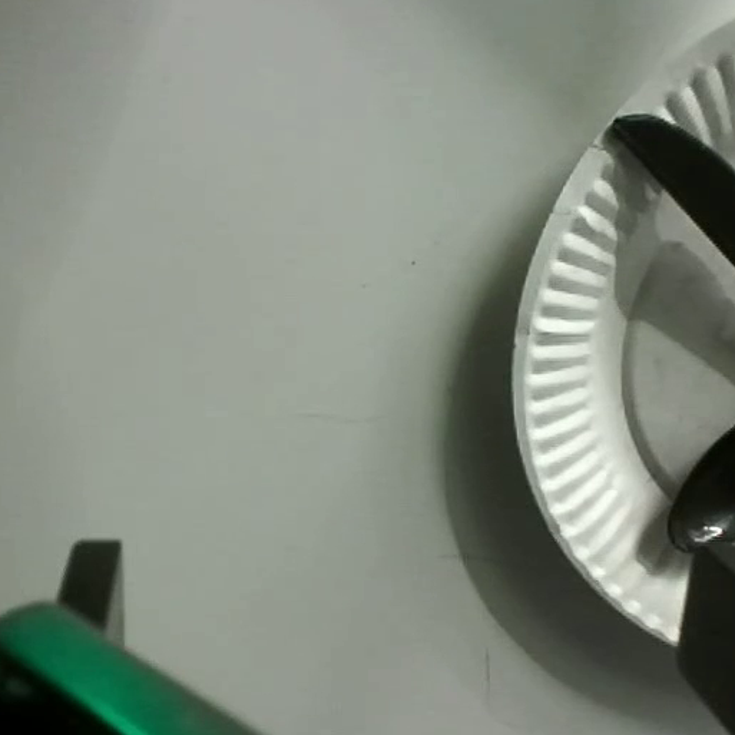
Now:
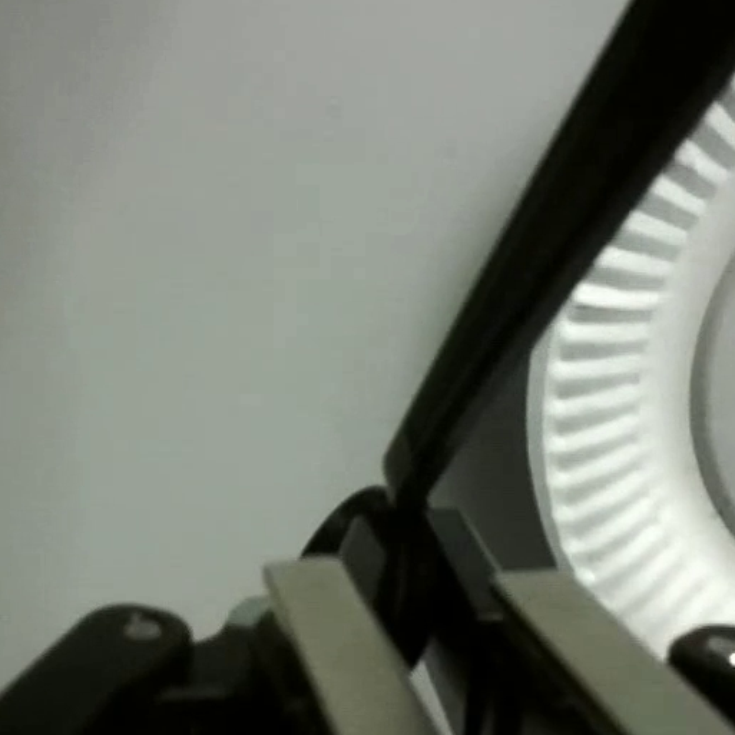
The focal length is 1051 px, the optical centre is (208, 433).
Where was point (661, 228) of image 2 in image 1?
[581, 276]
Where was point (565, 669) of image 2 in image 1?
on the gripper
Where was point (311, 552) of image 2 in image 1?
on the gripper
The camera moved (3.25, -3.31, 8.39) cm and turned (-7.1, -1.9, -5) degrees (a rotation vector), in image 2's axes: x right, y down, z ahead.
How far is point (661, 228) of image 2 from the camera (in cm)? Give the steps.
Same point in image 1: (581, 276)
Lens distortion: small
Corrected for the turn = (581, 276) rotated by (7.1, 1.9, 5) degrees = (649, 173)
Parallax in y = 173 − 228 = -55 px
Pixels from centre = 173 − 433 = -260 px
Depth = (focal length × move down − pixels from centre × move ahead) / parallax = (1051 × (-3.31) − (-260) × 8.39) / (-55) = (-3478.81 − (-2181.4)) / (-55) = -1297.41 / (-55) = 23.6 cm
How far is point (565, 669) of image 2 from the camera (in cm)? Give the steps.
Same point in image 1: it moves with the camera, so can't triangulate
Depth by eye ≈ 11.3 cm
